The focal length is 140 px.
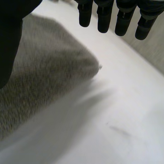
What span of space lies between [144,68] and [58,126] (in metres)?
0.471

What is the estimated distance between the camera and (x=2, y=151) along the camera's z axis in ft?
0.434

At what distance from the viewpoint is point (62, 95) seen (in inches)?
8.59

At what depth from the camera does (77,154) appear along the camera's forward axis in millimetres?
160

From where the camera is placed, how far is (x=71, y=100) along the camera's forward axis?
219mm

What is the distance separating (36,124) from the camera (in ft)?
0.542

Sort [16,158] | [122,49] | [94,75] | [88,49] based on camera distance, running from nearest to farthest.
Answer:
[16,158], [94,75], [88,49], [122,49]

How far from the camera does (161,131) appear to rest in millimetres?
281

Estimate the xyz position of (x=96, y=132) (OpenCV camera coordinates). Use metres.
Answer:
(0.022, 0.074, 0.196)

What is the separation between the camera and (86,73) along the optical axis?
11.35 inches

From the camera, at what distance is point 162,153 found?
0.765 feet

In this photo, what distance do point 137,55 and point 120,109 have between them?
0.452 m

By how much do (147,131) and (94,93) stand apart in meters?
0.125

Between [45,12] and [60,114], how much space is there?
0.371 m

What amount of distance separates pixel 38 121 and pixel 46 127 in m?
0.013

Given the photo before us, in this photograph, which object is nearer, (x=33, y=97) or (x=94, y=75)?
(x=33, y=97)

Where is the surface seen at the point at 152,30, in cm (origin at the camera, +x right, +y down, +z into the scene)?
(31.7, -23.0, 60.7)

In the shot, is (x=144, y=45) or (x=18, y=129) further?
(x=144, y=45)

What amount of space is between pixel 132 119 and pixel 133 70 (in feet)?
0.763

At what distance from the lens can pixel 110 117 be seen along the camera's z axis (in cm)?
23.2

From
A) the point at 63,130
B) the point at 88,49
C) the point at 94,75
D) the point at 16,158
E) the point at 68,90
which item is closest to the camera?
the point at 16,158

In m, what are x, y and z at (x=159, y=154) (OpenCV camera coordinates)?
(0.130, 0.122, 0.228)

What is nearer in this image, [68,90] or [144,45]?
[68,90]
